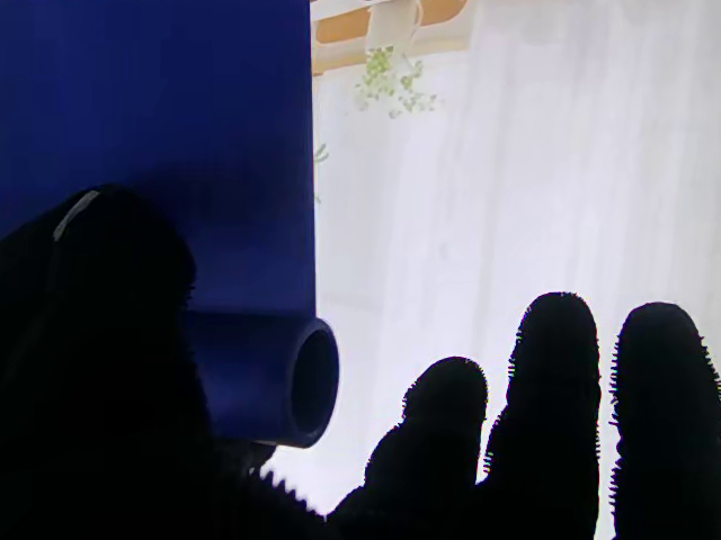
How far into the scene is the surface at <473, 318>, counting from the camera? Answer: around 37.3cm
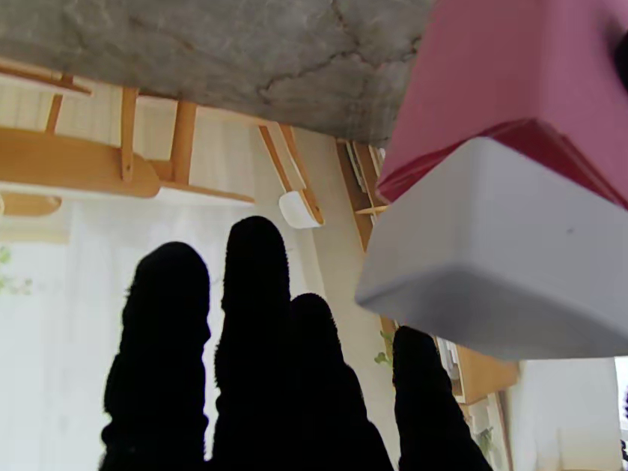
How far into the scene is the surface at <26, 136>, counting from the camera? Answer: around 36.6cm
